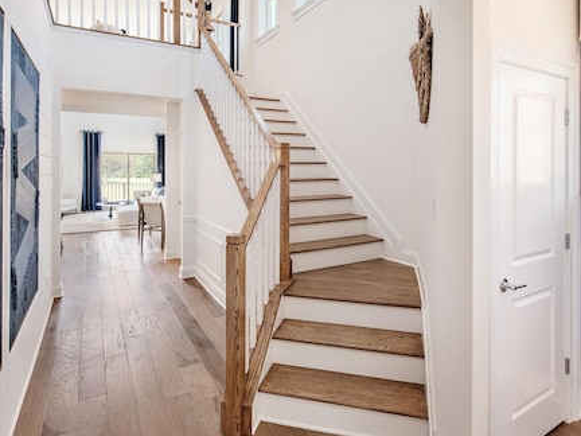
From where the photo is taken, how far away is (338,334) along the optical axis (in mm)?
2490

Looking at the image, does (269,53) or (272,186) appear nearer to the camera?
(272,186)

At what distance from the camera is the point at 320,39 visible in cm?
429

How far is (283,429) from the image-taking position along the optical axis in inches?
87.9

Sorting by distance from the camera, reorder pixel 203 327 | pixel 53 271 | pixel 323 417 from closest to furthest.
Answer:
pixel 323 417 → pixel 203 327 → pixel 53 271

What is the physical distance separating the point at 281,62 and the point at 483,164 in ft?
13.5

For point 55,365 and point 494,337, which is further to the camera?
point 55,365

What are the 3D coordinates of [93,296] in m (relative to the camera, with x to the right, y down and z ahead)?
(-2.20, 0.87, 4.45)

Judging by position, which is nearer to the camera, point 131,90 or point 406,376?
point 406,376

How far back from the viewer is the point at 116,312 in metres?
3.94

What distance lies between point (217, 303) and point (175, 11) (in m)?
3.66

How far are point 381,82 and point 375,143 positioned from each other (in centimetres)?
54

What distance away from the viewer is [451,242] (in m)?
1.78

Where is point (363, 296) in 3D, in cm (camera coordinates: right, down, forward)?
(49, 52, 259)

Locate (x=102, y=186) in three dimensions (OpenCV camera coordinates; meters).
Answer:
(-6.11, -1.07, 12.79)

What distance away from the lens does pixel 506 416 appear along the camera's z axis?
6.28 ft

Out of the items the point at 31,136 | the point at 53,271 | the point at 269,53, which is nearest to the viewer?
the point at 31,136

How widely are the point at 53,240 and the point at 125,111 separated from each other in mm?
2859

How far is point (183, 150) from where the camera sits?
4910 mm

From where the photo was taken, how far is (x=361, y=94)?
369cm

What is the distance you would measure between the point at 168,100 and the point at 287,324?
12.1 ft

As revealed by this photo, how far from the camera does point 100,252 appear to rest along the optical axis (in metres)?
6.80

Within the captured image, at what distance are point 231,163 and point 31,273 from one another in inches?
70.8
